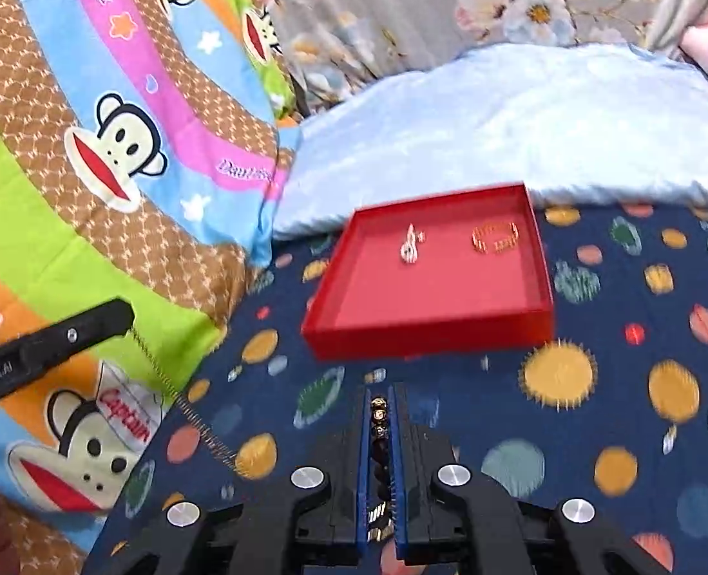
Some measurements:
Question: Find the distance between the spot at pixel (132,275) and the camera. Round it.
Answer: 0.50 metres

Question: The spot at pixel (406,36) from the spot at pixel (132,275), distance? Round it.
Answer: 1.05 metres

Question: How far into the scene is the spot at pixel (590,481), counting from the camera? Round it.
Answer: 0.23 metres

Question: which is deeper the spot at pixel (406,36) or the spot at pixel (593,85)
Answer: the spot at pixel (406,36)

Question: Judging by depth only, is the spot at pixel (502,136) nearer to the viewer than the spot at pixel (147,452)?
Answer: no

